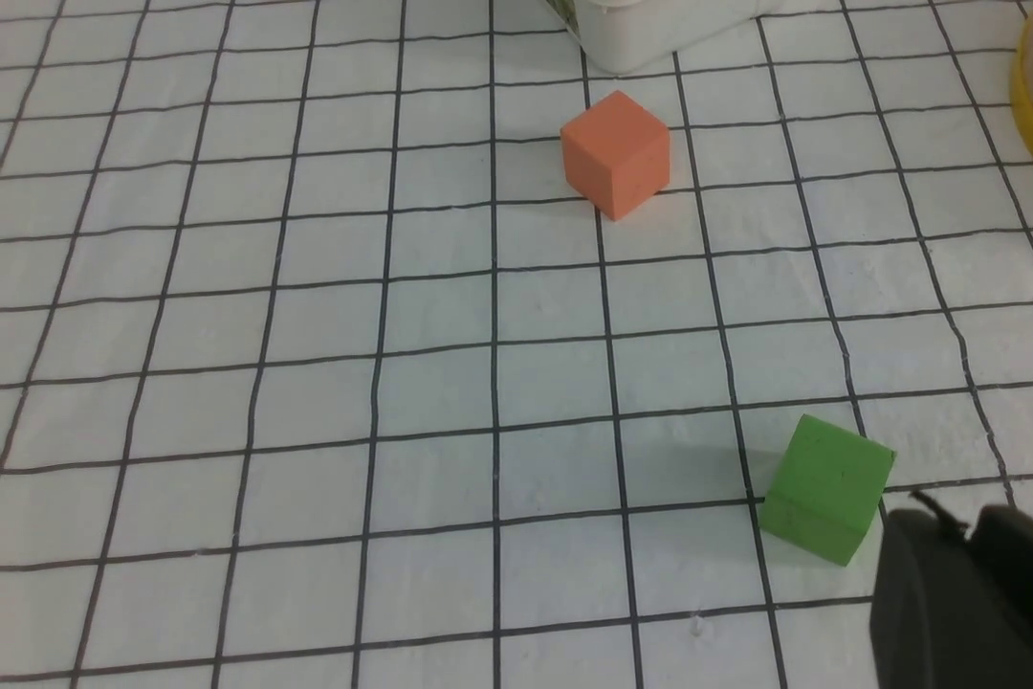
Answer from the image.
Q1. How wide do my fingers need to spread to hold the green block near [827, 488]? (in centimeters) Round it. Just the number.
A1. 3

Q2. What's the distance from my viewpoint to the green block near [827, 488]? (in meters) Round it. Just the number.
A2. 0.29

